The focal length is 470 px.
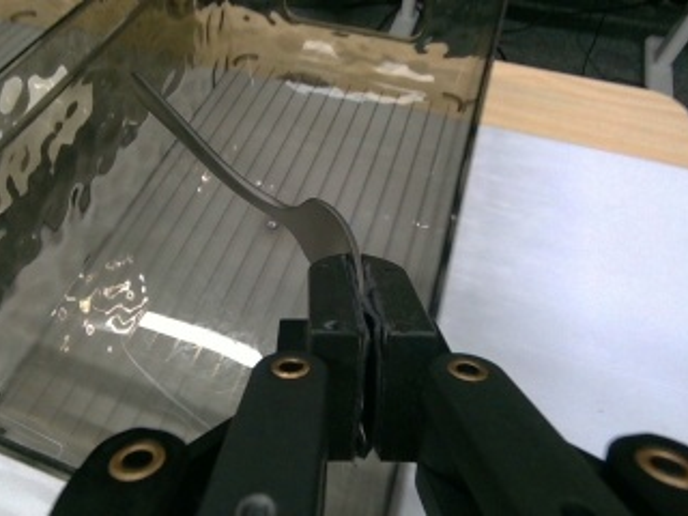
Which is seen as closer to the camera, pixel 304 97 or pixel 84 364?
pixel 84 364

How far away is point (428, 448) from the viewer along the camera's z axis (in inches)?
2.93

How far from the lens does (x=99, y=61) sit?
0.188m

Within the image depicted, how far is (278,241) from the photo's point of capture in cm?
22.4

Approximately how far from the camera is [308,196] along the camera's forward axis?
240mm

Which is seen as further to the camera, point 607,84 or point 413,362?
point 607,84

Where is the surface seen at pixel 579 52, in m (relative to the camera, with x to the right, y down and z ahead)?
(0.716, -0.629, 1.486)

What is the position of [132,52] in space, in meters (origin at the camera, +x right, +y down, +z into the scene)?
(-0.097, -0.095, 0.207)

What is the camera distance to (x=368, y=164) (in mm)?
256

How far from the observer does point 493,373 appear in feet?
0.234

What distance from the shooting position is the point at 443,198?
24.5cm

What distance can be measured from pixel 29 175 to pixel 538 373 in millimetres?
213

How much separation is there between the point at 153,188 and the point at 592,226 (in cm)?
22.0

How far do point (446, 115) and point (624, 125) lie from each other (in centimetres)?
12.1

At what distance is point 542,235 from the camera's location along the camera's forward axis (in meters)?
0.232

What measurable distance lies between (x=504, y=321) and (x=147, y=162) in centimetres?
19.0

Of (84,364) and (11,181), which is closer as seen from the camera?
(11,181)
